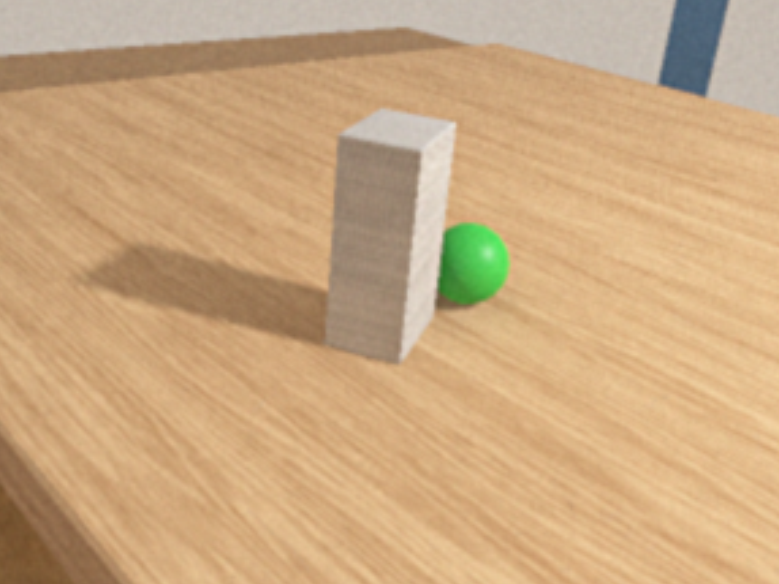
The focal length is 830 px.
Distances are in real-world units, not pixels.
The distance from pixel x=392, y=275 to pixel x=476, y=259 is 0.06 metres.
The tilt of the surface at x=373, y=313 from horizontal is 90°.
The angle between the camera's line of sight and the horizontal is 27°.
